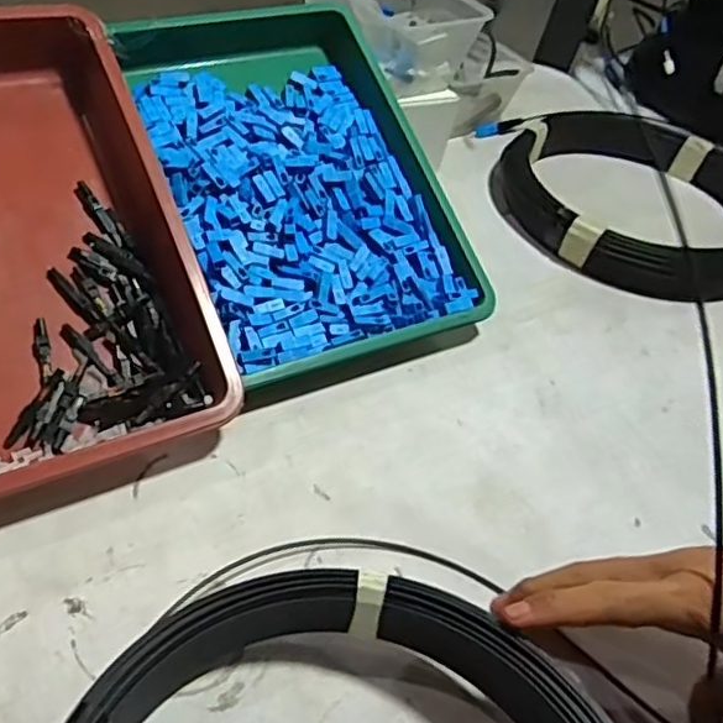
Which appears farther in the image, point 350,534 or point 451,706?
point 350,534

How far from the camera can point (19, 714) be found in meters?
0.324

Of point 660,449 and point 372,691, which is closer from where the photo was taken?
point 372,691

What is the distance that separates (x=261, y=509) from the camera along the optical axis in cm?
43.5

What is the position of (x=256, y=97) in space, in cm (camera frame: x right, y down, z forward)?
(-9.5, -22.5, 59.2)

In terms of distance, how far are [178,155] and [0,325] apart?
0.186 meters

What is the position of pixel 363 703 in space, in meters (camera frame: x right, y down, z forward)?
(-0.002, 0.177, 0.366)

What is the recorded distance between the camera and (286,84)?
60.9 centimetres

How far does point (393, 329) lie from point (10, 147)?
315 millimetres

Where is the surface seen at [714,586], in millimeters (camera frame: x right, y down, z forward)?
(155, 102, 342)

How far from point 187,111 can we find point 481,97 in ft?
1.248

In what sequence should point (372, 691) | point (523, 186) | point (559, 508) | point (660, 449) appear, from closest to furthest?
point (372, 691)
point (559, 508)
point (660, 449)
point (523, 186)

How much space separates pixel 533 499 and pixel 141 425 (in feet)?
0.856

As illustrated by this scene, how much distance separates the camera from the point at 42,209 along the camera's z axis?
19.07 inches

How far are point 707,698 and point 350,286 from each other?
0.338 m

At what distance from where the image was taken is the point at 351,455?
477 mm

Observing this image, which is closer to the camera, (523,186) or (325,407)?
(325,407)

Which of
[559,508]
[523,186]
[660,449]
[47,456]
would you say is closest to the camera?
[47,456]

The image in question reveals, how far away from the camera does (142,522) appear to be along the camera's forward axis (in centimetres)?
41.1

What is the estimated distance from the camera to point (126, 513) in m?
0.413

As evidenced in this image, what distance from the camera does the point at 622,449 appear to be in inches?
20.86

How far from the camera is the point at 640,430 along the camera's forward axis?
0.543 m

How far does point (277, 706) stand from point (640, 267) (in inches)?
19.06
